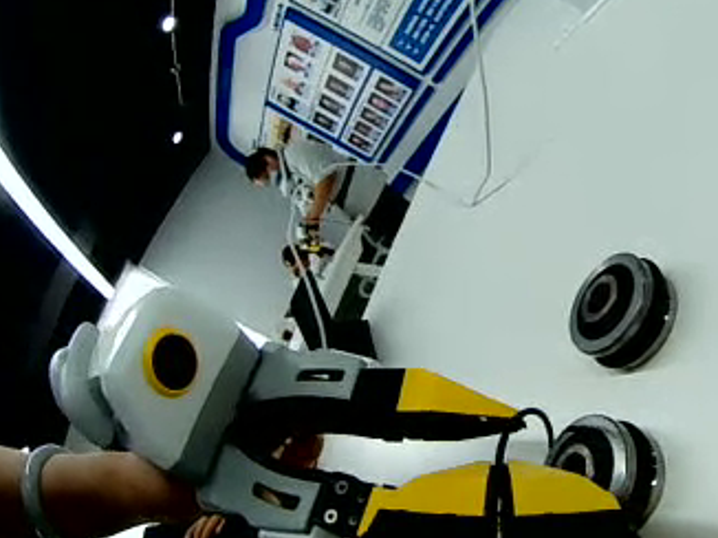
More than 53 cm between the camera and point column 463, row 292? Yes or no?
No.
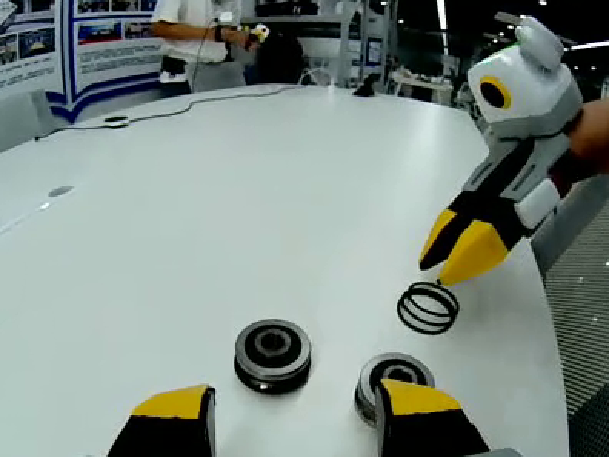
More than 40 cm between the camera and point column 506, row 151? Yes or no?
No.
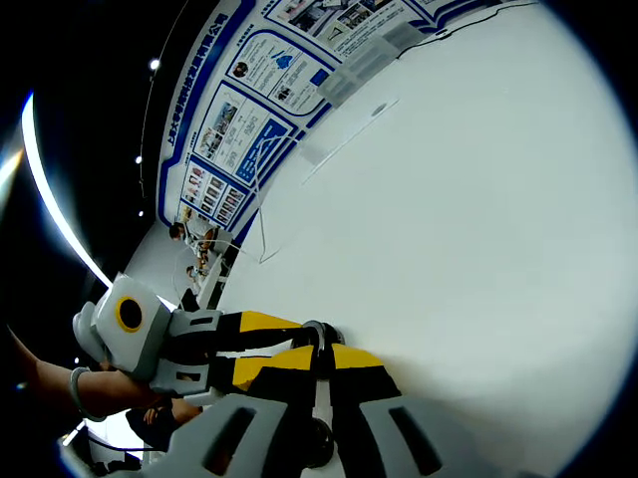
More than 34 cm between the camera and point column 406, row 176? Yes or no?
No.
